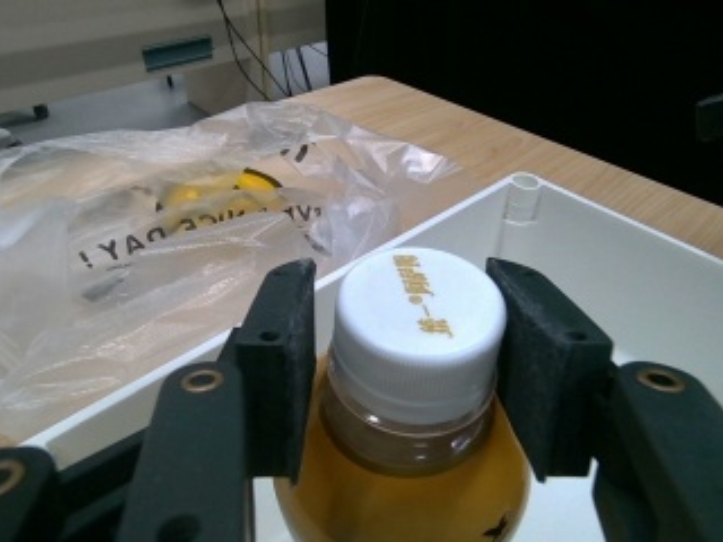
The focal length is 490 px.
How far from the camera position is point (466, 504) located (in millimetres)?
80

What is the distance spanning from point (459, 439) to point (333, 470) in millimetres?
22

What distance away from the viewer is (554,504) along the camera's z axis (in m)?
0.23

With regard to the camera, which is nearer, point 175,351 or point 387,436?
point 387,436

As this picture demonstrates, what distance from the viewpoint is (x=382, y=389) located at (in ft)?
0.25

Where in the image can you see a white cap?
(416, 308)

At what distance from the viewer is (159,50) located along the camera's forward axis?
1357mm

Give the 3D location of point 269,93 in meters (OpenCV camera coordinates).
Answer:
(-0.317, -0.614, 1.687)

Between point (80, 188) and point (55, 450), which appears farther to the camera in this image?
point (80, 188)

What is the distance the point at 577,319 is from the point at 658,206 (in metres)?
0.43

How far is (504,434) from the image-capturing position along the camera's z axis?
0.288ft

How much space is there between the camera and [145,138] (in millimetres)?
324

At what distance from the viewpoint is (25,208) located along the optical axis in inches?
11.20

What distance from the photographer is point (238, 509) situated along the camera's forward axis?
0.154ft

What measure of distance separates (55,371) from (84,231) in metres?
0.16

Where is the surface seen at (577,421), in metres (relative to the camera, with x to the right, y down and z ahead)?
(0.032, 0.022, 0.074)

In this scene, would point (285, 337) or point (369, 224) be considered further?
point (369, 224)

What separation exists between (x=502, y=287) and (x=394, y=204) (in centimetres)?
24.4
